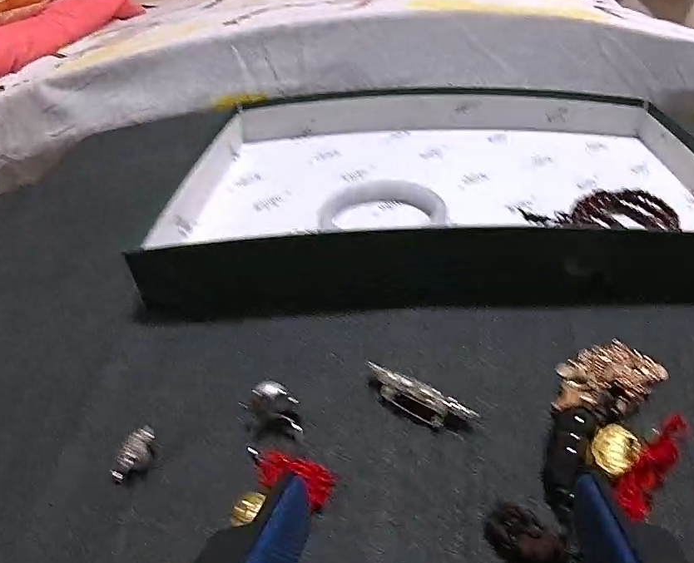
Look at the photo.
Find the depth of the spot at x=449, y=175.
31.8cm.

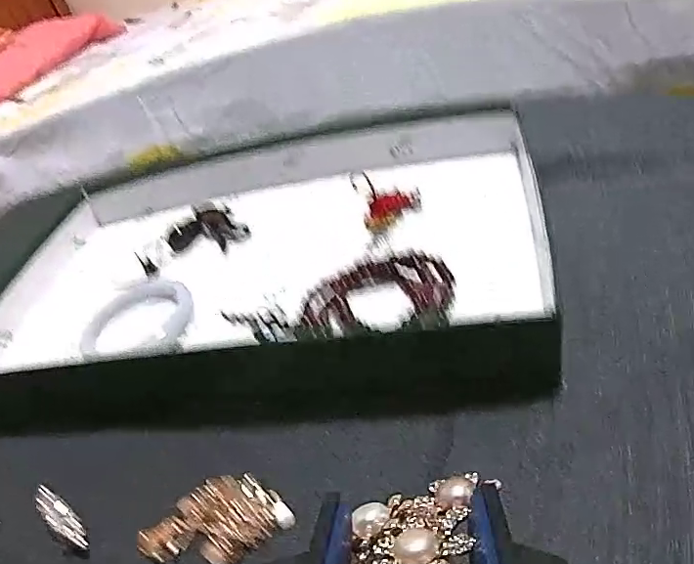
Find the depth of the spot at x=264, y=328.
26.7cm.

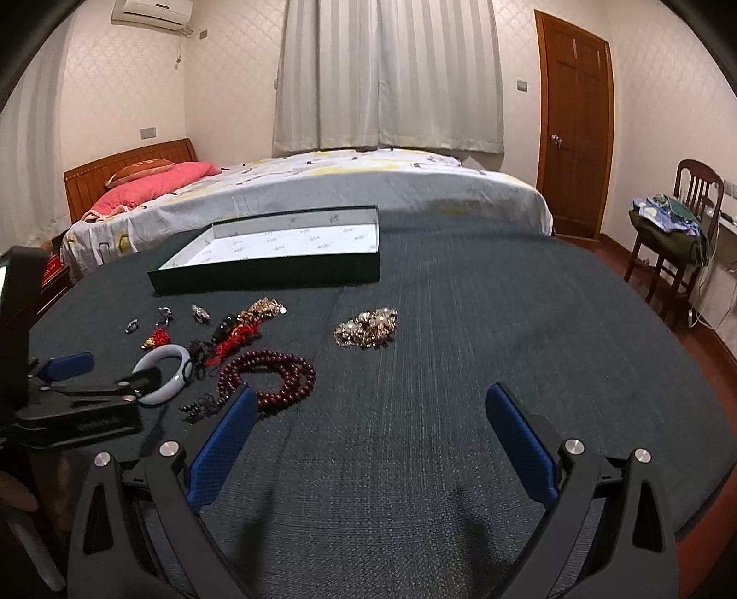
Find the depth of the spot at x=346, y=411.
17.6cm.

